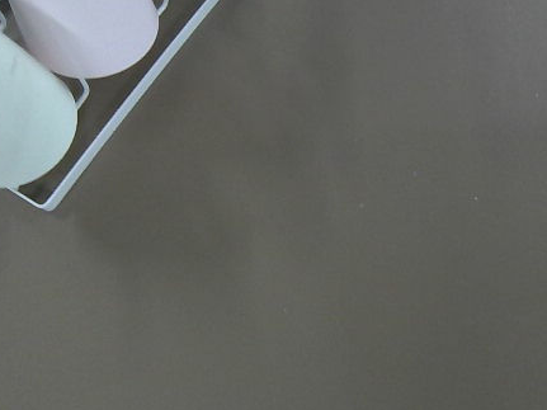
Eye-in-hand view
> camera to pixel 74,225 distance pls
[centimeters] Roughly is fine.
41 cm
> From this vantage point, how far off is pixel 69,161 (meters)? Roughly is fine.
0.42 m
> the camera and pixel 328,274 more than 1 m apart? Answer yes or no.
no
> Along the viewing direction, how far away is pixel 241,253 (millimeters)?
410 mm
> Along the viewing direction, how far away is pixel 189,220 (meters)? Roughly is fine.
0.41 m
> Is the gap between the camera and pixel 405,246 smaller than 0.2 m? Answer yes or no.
no
